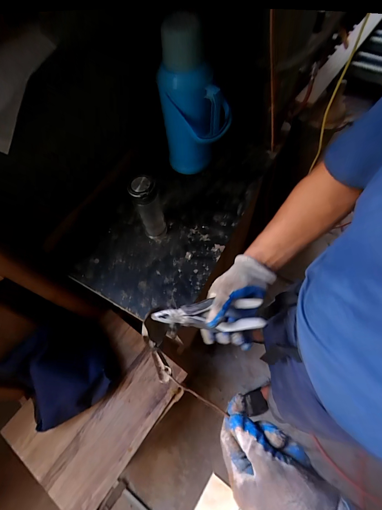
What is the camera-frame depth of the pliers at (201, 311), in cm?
43.0
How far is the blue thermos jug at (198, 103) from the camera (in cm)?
64.6
